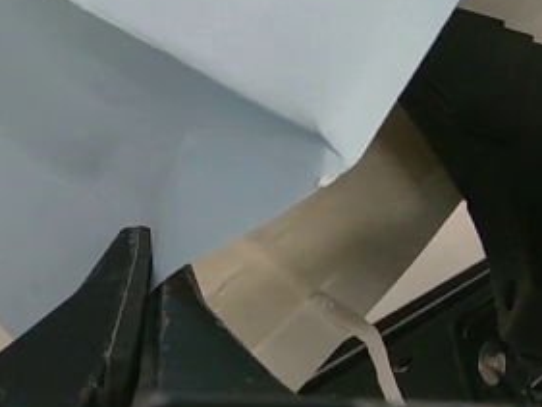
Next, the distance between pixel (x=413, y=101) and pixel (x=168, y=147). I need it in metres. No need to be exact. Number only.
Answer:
0.10
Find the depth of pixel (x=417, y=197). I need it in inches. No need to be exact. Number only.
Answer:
9
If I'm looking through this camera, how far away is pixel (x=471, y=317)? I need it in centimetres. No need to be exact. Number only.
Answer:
54
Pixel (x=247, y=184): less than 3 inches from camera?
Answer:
Nope
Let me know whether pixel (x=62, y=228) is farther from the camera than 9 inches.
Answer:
Nope
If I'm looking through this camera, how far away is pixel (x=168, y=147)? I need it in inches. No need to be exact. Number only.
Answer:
5
